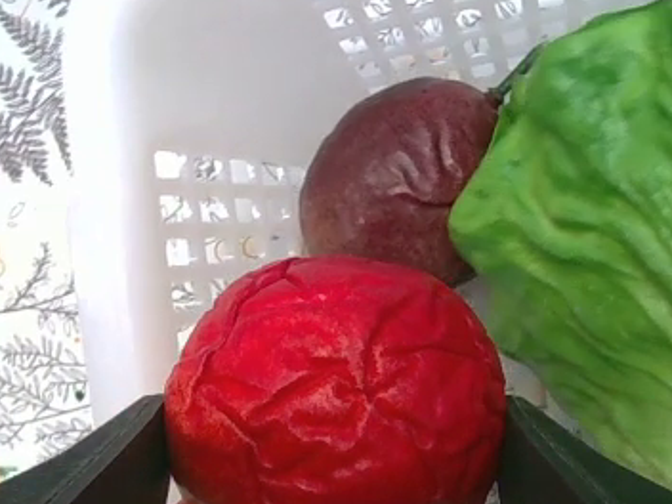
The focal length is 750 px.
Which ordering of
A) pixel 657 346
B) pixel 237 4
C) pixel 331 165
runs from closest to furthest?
pixel 657 346 < pixel 237 4 < pixel 331 165

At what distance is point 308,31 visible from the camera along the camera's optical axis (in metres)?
0.19

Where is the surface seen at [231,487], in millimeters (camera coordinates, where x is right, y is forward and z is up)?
(-17, 117, -38)

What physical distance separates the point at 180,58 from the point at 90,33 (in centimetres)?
2.1

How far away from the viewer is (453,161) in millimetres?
190

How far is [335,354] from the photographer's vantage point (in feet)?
0.39

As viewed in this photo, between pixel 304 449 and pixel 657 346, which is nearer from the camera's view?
pixel 304 449

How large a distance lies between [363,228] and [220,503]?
94mm

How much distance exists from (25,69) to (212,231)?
0.502 feet

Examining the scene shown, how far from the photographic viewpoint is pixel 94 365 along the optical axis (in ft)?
0.54

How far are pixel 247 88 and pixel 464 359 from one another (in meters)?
0.10

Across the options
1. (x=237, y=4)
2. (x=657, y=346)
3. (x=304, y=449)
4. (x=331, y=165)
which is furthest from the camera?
(x=331, y=165)

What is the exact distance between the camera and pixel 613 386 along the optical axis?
0.16 meters

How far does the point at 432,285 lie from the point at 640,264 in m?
0.04

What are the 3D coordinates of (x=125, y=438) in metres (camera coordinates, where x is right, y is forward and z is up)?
(-0.033, 0.115, -0.029)

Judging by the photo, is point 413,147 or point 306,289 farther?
point 413,147

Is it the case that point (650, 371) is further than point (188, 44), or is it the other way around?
point (188, 44)

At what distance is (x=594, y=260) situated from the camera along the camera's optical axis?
153 millimetres

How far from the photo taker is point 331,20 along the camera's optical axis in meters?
0.19

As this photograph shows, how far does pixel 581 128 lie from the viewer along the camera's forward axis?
5.90 inches

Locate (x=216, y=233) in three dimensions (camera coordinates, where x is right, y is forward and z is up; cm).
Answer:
(-3.0, 19.1, 0.4)

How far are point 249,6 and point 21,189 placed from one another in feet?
0.52

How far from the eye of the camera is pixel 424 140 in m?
0.19
